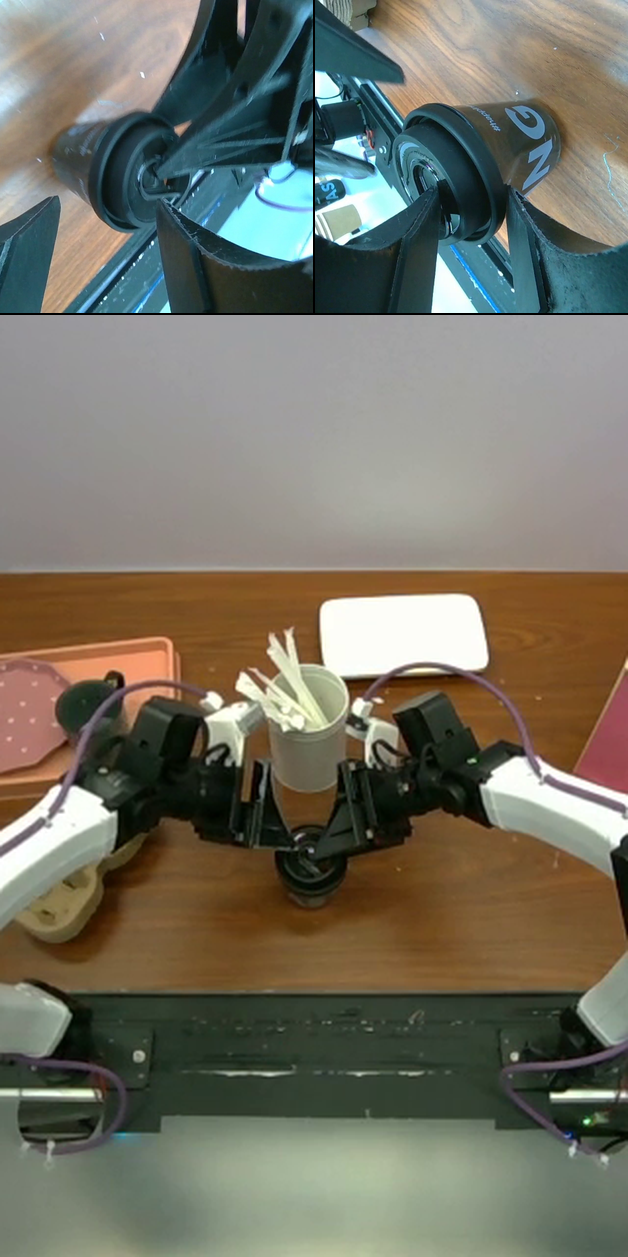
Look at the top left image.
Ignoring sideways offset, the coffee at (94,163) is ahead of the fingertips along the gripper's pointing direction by 2.3 centimetres.
